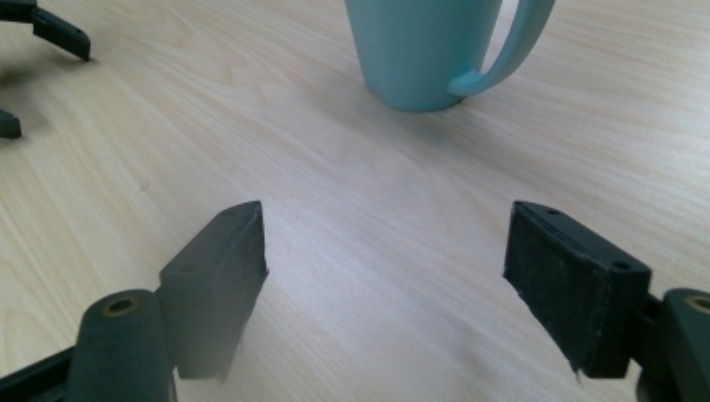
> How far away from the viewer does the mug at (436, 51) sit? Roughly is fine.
0.18 m
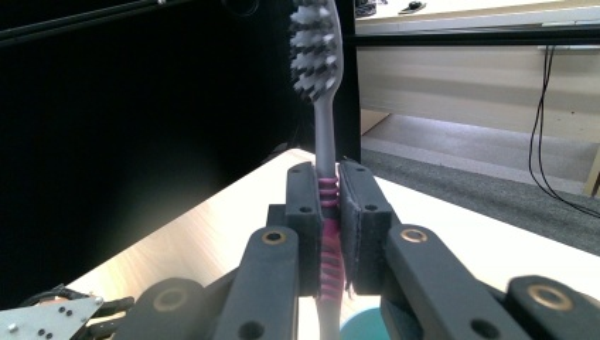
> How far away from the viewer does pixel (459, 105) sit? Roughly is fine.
1.41 m
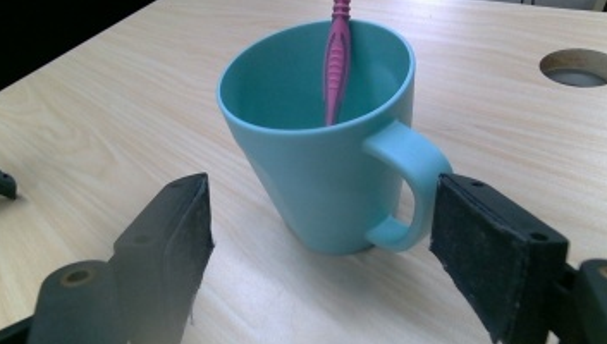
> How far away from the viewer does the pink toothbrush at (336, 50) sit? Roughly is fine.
0.18 m
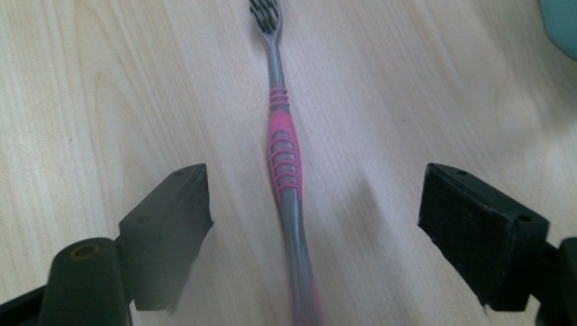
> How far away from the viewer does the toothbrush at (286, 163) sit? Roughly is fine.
0.12 m
